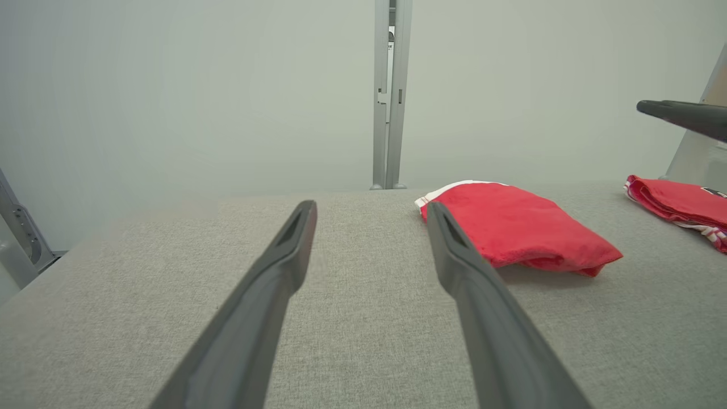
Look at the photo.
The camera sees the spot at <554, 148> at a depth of 818 millimeters.
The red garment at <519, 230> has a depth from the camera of 280 millimeters.
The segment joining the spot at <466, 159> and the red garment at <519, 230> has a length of 564 millimeters.
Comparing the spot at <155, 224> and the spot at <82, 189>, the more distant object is the spot at <82, 189>.
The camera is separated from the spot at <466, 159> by 808 millimeters.
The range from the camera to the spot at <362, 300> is 263 millimeters.
